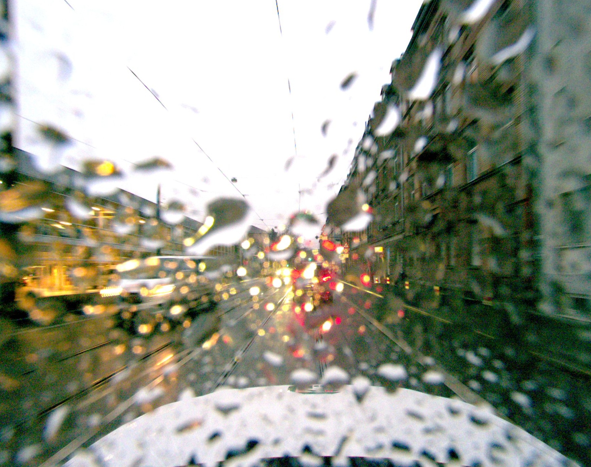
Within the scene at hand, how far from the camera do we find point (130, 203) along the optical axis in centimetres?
2377

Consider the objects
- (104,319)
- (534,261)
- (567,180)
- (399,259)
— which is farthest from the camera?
(399,259)

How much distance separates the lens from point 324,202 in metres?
35.4

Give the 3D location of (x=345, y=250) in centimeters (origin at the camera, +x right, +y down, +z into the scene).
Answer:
(569, 202, 3504)

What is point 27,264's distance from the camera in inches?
420

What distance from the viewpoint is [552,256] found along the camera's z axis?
8.51 meters

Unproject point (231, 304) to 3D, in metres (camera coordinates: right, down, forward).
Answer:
(-2.67, 2.97, 13.07)

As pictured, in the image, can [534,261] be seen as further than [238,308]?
No

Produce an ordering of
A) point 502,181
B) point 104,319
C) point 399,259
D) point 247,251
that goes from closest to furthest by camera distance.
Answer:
point 104,319 → point 502,181 → point 399,259 → point 247,251

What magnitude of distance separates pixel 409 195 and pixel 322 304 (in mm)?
11914

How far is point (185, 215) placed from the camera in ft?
112

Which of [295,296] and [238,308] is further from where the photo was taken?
[295,296]

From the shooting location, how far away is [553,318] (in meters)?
7.86

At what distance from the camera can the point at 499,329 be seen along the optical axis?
22.5 ft

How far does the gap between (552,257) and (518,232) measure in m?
2.07

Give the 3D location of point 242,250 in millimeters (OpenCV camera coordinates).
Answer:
(-10618, 3652, 63639)

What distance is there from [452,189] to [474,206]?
1.54m

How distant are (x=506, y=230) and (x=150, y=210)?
25239 millimetres

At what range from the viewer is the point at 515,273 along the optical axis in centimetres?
1056

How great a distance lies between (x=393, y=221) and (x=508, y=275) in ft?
46.1

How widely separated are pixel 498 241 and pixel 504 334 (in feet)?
20.2

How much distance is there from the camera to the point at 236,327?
7.87 m

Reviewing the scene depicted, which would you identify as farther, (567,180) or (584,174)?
(567,180)
